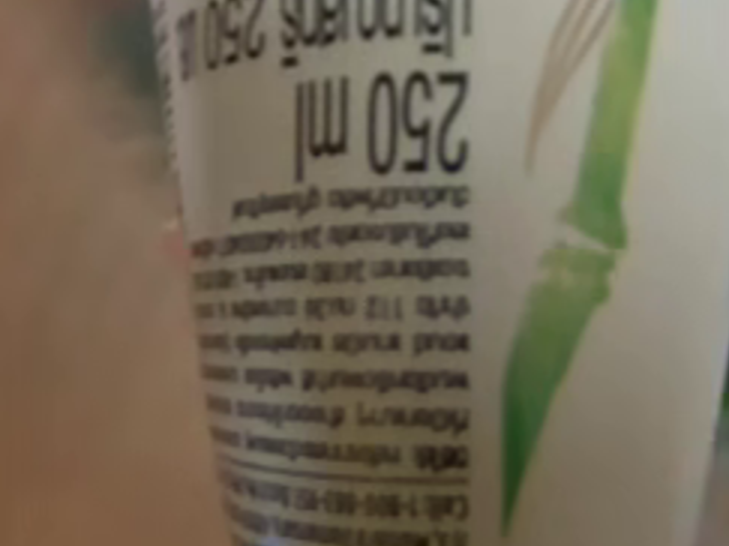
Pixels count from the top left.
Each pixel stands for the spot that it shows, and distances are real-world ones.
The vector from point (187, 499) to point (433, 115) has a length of 7.5 in.
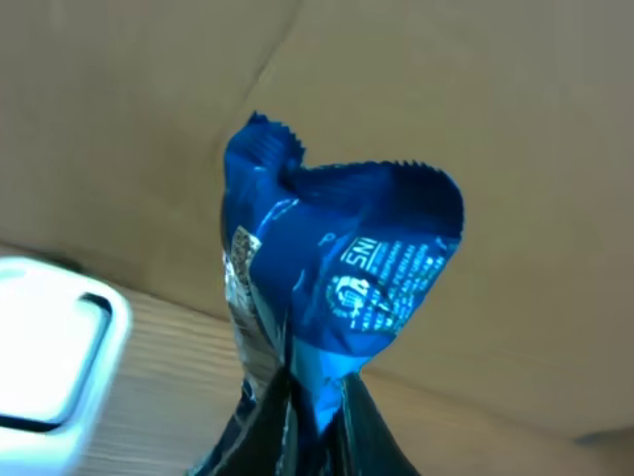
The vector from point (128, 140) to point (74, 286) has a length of 3.9 in.
